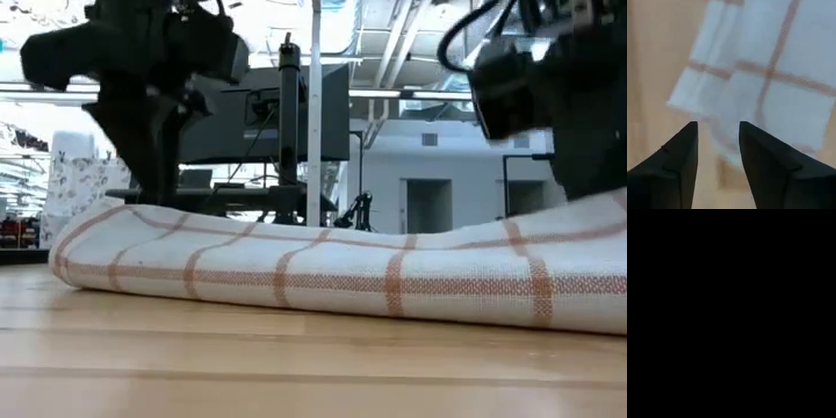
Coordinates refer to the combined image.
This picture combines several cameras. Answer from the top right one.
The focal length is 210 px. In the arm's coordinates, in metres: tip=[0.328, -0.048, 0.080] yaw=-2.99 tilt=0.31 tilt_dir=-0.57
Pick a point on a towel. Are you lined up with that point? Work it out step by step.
Towel: at (783, 64)
Where the gripper would land: (733, 106)
Error right in the image ≈ 0.040 m
Error up in the image ≈ 0.036 m
Image right, in the arm's axes = (cos(yaw), sin(yaw)) = (cos(-2.99), sin(-2.99)) = (-0.989, -0.151)
Image up, in the arm's axes = (-sin(yaw), cos(yaw)) = (0.151, -0.989)
Move = error right × image right + error up × image up = 0.040 × (-0.989, -0.151) + 0.036 × (0.151, -0.989) = (-0.034, -0.042) m
Goal = tip + move = (0.328, -0.048) + (-0.034, -0.042) = (0.294, -0.090) m
Length of the move = √((-0.034)² + (-0.042)²) = 0.054 m
Lined up (within 0.02 m)? 0.054 ≥ 0.02, so no
